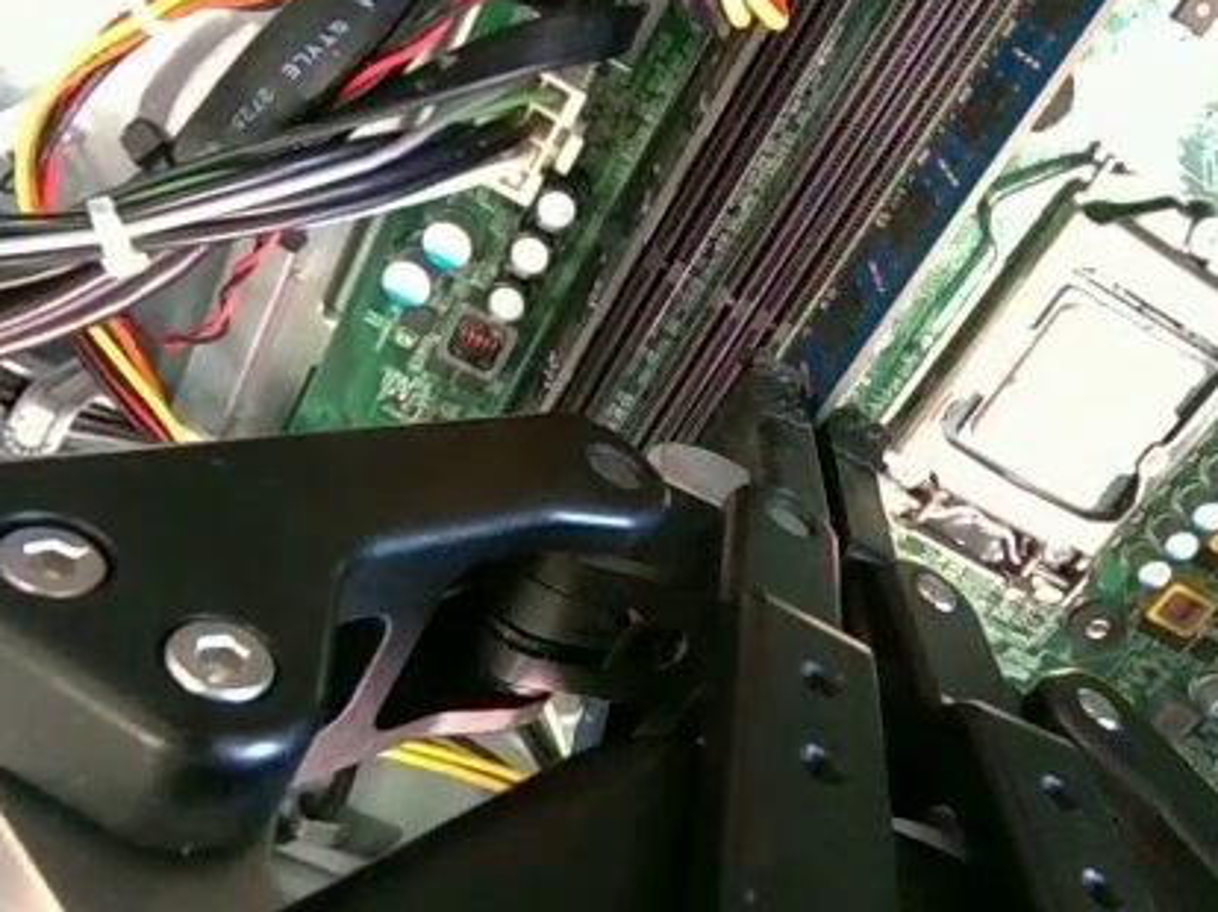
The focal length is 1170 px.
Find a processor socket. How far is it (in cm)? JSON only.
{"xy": [1107, 351], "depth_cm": 19.7}
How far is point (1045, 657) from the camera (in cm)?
23.7
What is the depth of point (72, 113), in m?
0.178
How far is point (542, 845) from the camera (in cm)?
7.4
